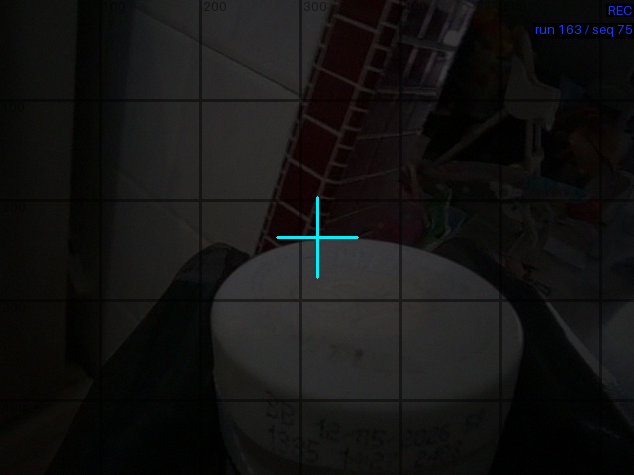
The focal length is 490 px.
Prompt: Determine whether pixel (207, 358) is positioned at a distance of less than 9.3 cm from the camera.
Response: yes

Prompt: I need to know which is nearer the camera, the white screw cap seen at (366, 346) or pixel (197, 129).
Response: the white screw cap seen at (366, 346)

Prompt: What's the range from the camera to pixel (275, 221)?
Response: 53.0 cm

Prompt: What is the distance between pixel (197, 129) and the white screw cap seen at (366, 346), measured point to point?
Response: 57.4 cm

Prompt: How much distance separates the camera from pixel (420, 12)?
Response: 40.0 cm

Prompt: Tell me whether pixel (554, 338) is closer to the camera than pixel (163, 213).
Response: yes

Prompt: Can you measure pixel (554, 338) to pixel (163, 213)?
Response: 67.3 cm

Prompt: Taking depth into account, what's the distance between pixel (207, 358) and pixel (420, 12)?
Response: 40.5 cm

